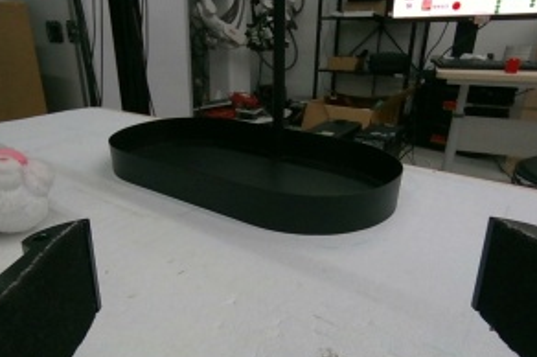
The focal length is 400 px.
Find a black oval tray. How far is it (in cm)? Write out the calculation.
Pixel: (300, 183)
Endpoints: (111, 151), (396, 199)
Size in the image = √((396 − 111)² + (199 − 151)²) = 289 px
True size ≈ 24.9 cm
Depth = focal length × true size / size in the image = 400 × 24.9 / 289 = 34.5 cm
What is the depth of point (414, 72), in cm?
274.9
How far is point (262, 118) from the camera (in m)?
2.866
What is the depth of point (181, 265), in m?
0.244
